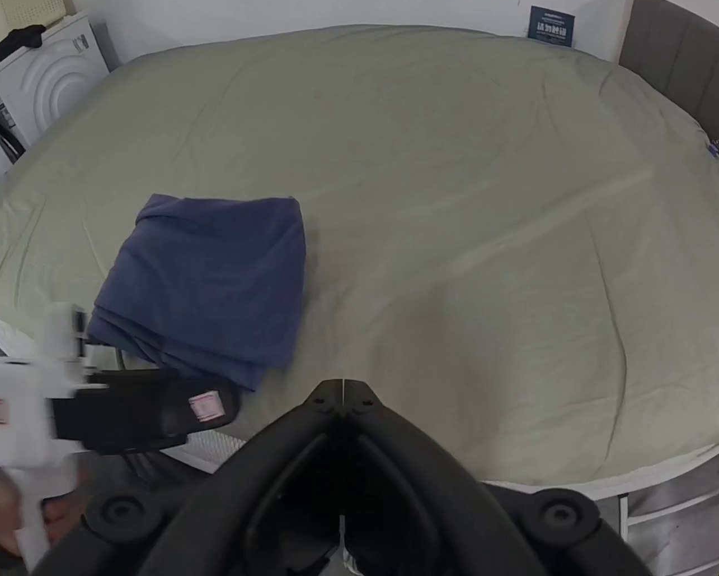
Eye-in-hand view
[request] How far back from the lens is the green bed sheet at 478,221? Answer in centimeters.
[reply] 32.9 centimeters
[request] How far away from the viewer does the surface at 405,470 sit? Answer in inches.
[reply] 2.6 inches
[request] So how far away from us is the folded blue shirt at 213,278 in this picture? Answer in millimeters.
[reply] 255 millimeters
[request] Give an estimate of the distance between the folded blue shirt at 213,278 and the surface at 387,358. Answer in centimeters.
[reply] 16.2 centimeters
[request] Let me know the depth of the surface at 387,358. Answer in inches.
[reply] 10.3 inches
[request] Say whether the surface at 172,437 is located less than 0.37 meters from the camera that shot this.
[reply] yes
